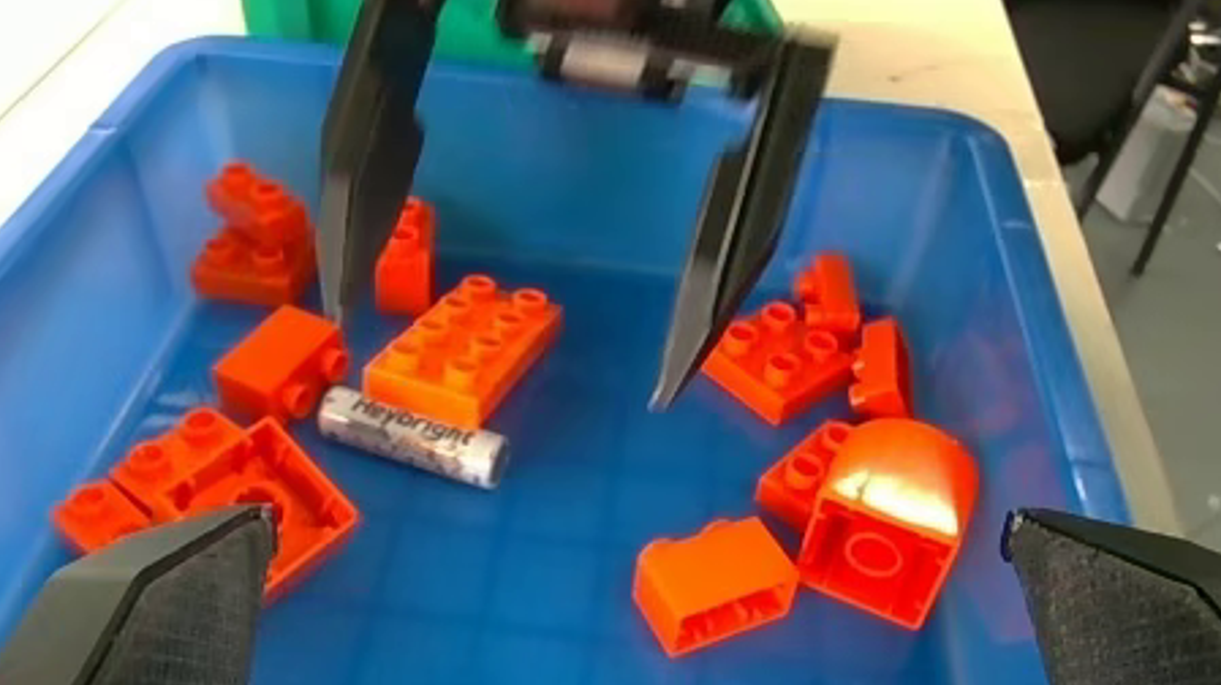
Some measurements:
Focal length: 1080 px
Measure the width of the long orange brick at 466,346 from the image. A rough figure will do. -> Close to 3 centimeters.
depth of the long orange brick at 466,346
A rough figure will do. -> It's 27 centimeters away.
